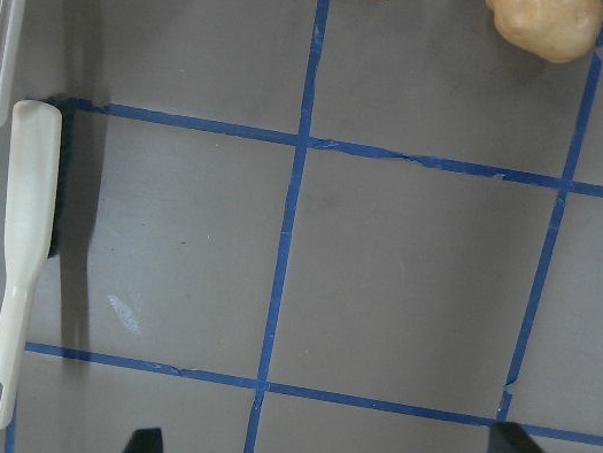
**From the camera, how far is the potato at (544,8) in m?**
Around 0.413 m

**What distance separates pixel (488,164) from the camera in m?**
Around 0.478 m

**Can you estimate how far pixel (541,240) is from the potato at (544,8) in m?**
Around 0.196 m

